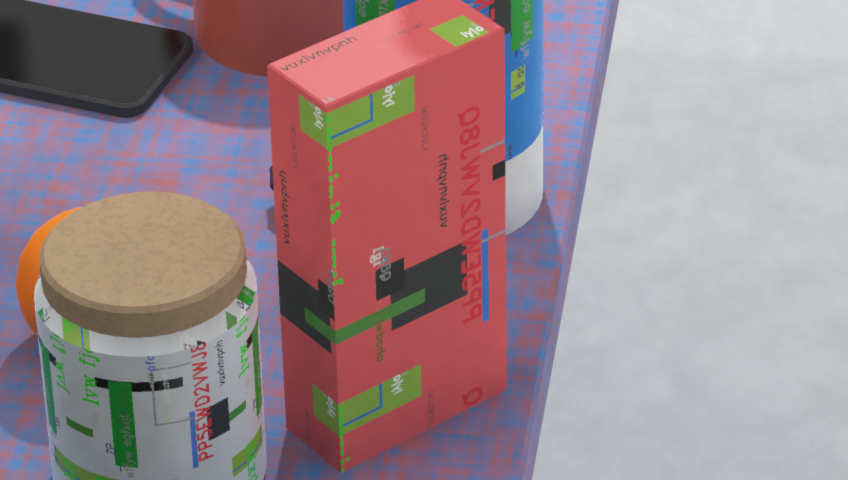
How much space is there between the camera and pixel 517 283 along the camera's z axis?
5.032ft

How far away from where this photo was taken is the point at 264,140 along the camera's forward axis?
1.629m

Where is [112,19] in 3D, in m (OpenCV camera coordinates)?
(-0.152, -0.108, 1.702)

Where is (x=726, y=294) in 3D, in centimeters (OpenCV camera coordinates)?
(25.4, 4.6, 292.9)

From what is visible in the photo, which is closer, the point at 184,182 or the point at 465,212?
the point at 465,212

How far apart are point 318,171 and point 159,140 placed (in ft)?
0.969

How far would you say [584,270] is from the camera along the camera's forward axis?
296.1 cm

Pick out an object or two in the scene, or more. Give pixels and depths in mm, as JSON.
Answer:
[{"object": "box", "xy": [390, 227], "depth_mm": 1378}]

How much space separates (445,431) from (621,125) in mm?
1706

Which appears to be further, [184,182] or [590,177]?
[590,177]

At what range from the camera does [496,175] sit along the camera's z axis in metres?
1.404

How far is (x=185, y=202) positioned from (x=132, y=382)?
0.083 m

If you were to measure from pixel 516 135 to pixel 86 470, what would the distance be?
271 millimetres

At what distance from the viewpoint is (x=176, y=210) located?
4.536ft

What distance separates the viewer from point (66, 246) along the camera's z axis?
1364 mm

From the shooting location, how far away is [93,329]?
1340 mm

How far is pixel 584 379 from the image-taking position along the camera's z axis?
9.313 ft

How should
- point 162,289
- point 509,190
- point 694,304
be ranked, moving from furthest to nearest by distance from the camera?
1. point 694,304
2. point 509,190
3. point 162,289
